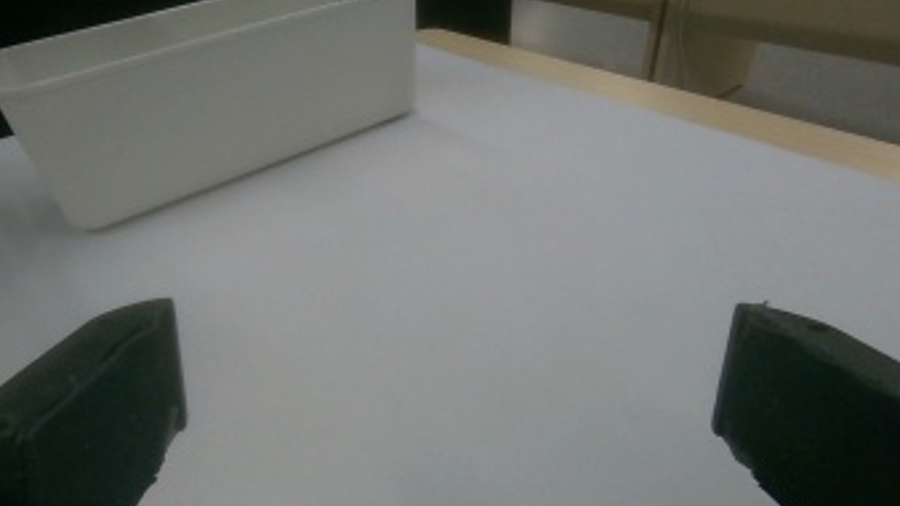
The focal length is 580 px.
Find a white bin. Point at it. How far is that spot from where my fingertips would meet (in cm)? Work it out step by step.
Where the fingertips would meet: at (439, 315), depth ~ 11.2 cm
White bin: at (161, 102), depth ~ 33.9 cm
Ahead = object depth - fingertip depth = 33.9 - 11.2 = 22.7 cm
Right of the fingertips ~ -14.5 cm
Down from the fingertips ~ -11.2 cm
Straight-line distance = sqrt(ahead**2 + right**2 + down**2) = sqrt(22.7**2 + (-14.5)**2 + (-11.2)**2) = 29.2 cm
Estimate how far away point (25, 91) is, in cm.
30.2
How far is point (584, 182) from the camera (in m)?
0.354
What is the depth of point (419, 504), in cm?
19.9
